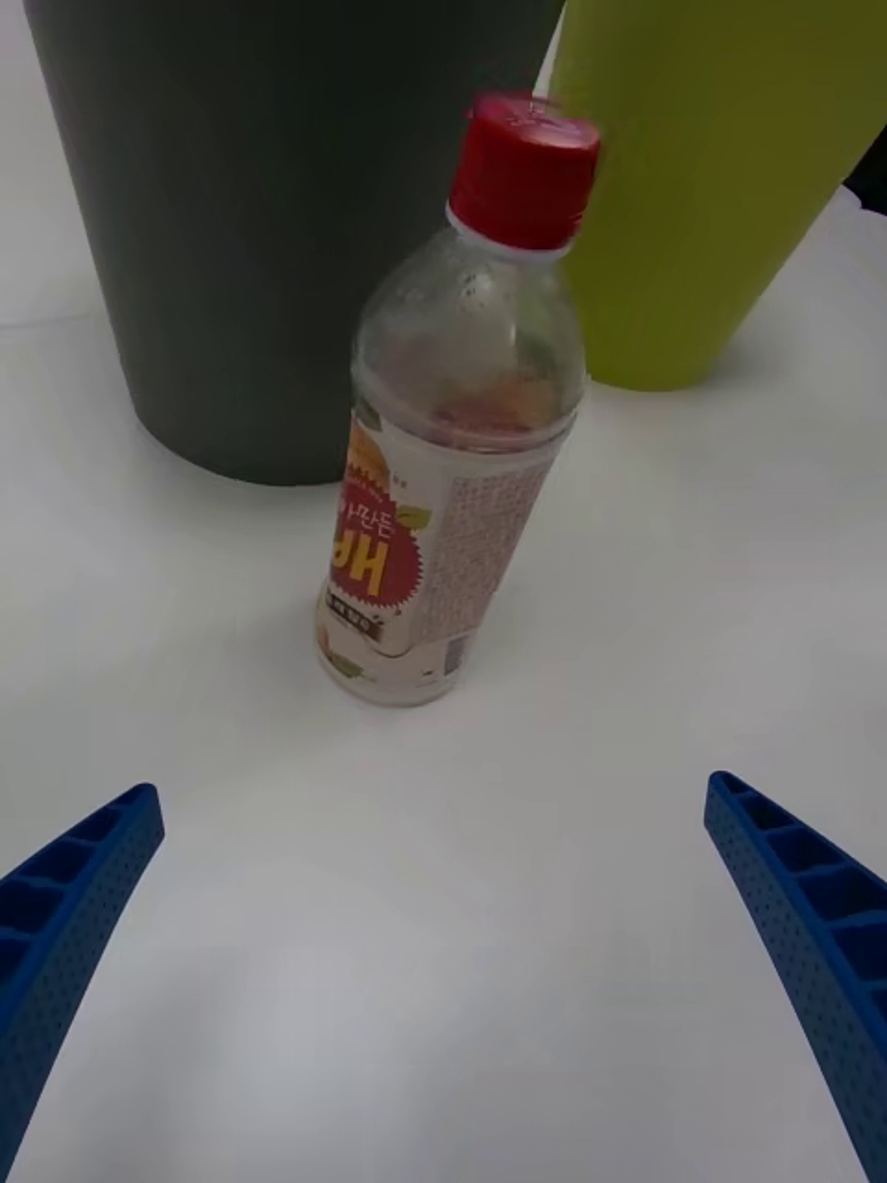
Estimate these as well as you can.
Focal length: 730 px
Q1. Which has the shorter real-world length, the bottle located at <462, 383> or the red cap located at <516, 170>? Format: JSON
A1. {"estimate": "red cap"}

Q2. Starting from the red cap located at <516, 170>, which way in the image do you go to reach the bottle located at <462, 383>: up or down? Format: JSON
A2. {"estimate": "down"}

